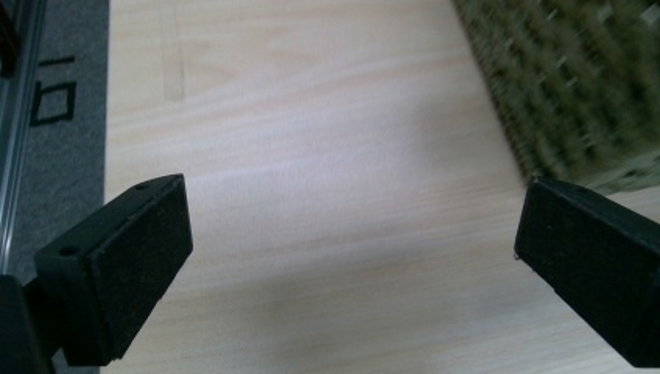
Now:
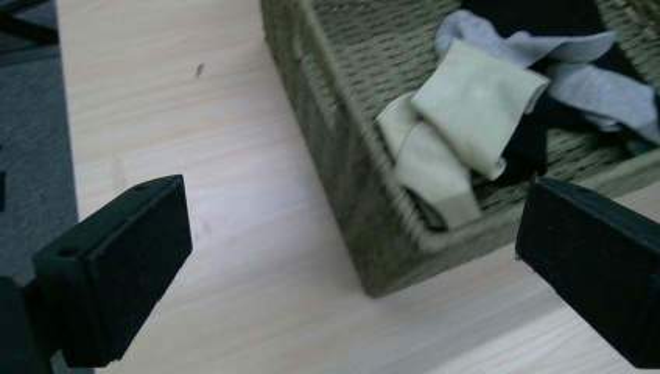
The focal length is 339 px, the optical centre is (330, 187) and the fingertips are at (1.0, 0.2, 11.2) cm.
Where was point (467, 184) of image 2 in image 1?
out of view
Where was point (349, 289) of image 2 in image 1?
[504, 185]
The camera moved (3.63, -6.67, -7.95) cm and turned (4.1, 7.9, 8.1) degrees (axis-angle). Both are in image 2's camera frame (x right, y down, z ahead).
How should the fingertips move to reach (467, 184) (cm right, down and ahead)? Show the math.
Match in image 1: out of view, so can't triangulate
Estimated depth ~ 24.0 cm
Right of the camera = (x - centre x) * depth / focal length = (467 - 330) * 24.0 / 339 = 9.7 cm
Down from the camera = (y - centre y) * depth / focal length = (184 - 187) * 24.0 / 339 = -0.2 cm
From the fingertips = (right, down, depth) - fingertips = (9.7, -0.2, 24.0) - (1.0, 0.2, 11.2) = (8.7, -0.4, 12.8) cm
Would the fingertips close on that exact spot? no
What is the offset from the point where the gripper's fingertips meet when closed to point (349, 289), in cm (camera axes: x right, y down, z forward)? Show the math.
Match in image 1: (504, 185)
Lens distortion: small
Corrected for the turn = (504, 185) rotated by (-4.1, -7.9, -8.1) degrees = (448, 189)
Disparity in y = 189 - 289 = -100 px
Pixels from centre = 189 - 187 = 2 px
Depth = (focal length * move down - pixels from centre * move ahead) / disparity = (339 * (-6.67) - 2 * (-7.95)) / (-100) = (-2261.13 - (-15.9)) / (-100) = -2245.23 / (-100) = 22.5 cm
Right of the camera = (x - centre x) * depth / focal length = (349 - 330) * 22.5 / 339 = 1.3 cm
Down from the camera = (y - centre y) * depth / focal length = (289 - 187) * 22.5 / 339 = 6.8 cm
From the fingertips = (right, down, depth) - fingertips = (1.3, 6.8, 22.5) - (1.0, 0.2, 11.2) = (0.3, 6.6, 11.3) cm
Would the fingertips close on that exact spot? no
